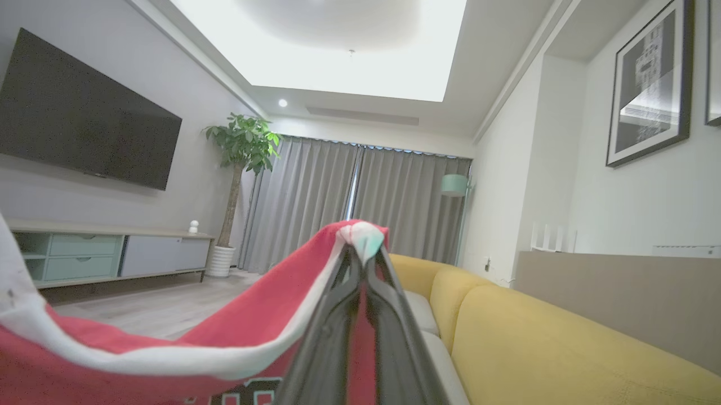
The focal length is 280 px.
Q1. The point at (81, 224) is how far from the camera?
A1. ~1873 millimetres

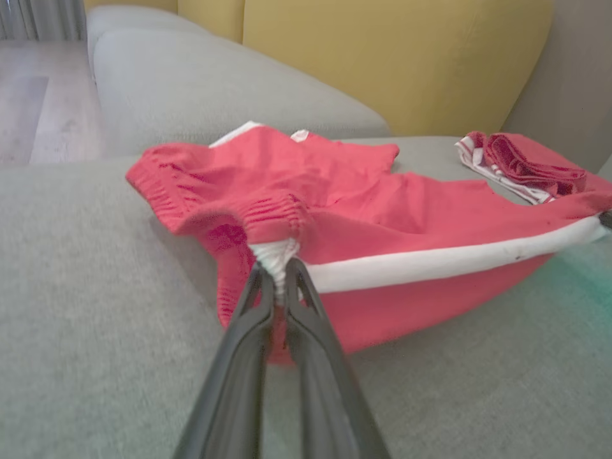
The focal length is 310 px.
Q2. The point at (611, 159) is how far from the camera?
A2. ~851 millimetres

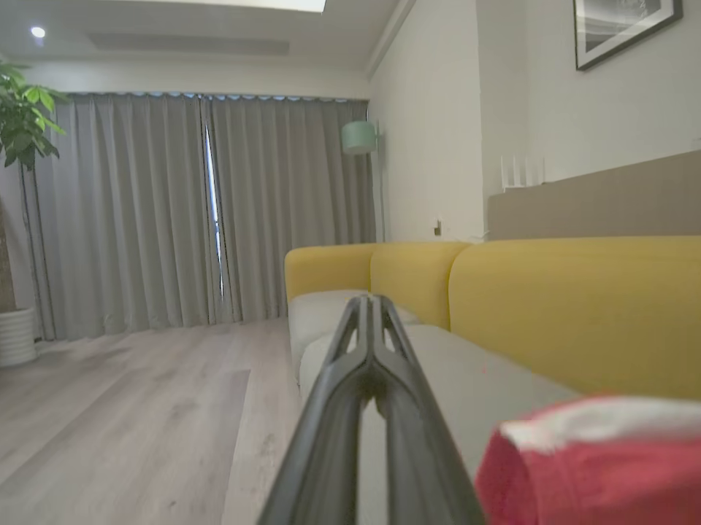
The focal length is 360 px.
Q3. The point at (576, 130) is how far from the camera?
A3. ~1482 millimetres

